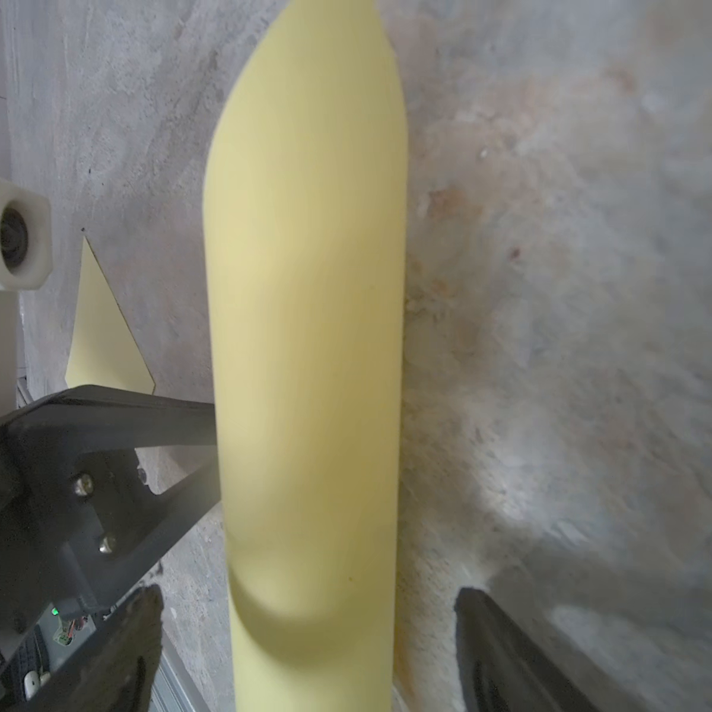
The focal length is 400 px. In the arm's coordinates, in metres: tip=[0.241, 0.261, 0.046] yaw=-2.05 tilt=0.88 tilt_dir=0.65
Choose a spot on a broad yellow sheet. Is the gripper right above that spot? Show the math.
Broad yellow sheet: at (119, 364)
Spot straight below the gripper: (398, 547)
Gap right in the picture ≈ -0.229 m
Gap up in the picture ≈ 0.033 m
Picture right, in the arm's axes = (cos(yaw), sin(yaw)) = (cos(-2.05), sin(-2.05)) = (-0.461, -0.887)
Picture up, in the arm's axes = (-sin(yaw), cos(yaw)) = (0.887, -0.461)
Move = gap right × picture right + gap up × picture up = -0.229 × (-0.461, -0.887) + 0.033 × (0.887, -0.461) = (0.135, 0.188) m
Target = tip + move = (0.241, 0.261) + (0.135, 0.188) = (0.376, 0.449) m
Length of the move = √(0.135² + 0.188²) = 0.231 m
Lined up (within 0.02 m)? 0.231 ≥ 0.02, so no
